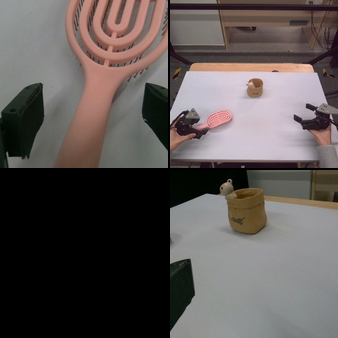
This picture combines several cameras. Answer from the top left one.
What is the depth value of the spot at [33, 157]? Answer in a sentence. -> Relative to the camera, the spot at [33, 157] sits at a depth of 0.110 m.
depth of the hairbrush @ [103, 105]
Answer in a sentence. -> The hairbrush @ [103, 105] has a depth from the camera of 0.093 m.
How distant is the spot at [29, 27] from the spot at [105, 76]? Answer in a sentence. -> The estimated distance from the spot at [29, 27] to the spot at [105, 76] is 0.090 m.
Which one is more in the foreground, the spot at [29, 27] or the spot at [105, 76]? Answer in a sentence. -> Between the spot at [29, 27] and the spot at [105, 76], the one more in the foreground is the spot at [105, 76].
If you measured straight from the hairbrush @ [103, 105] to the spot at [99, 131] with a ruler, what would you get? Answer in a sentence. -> From the hairbrush @ [103, 105] to the spot at [99, 131] it is 0.016 m.
